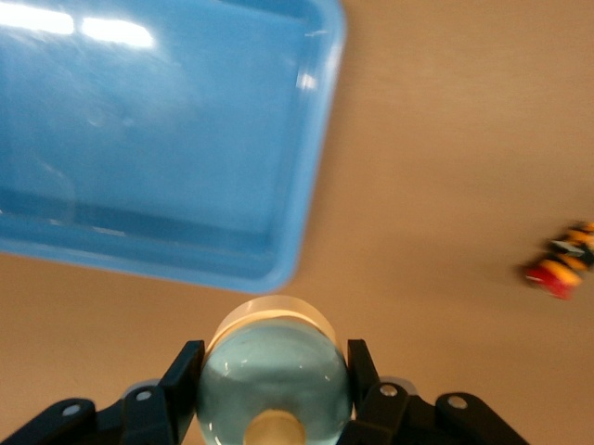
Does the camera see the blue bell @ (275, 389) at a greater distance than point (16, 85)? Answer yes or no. No
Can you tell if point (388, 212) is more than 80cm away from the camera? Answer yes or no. No
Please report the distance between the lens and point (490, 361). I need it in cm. Roughly 41cm
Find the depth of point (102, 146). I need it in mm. Roughly 320mm
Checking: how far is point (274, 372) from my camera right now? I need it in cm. Roughly 12cm
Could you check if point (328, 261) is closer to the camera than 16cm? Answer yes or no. No
